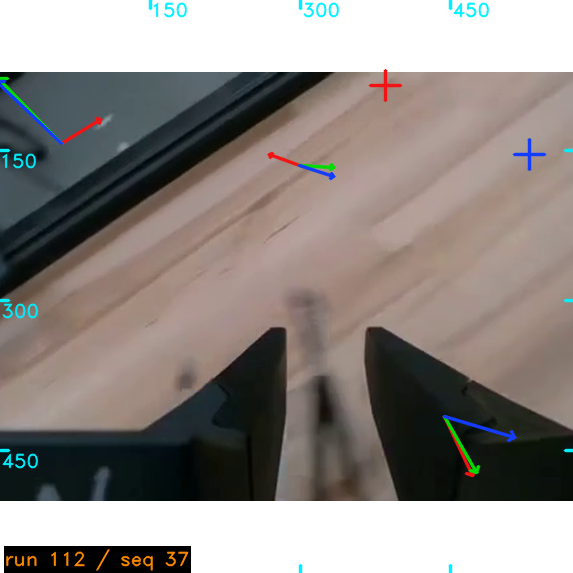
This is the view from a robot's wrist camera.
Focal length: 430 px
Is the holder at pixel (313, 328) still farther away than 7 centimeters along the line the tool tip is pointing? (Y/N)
Y
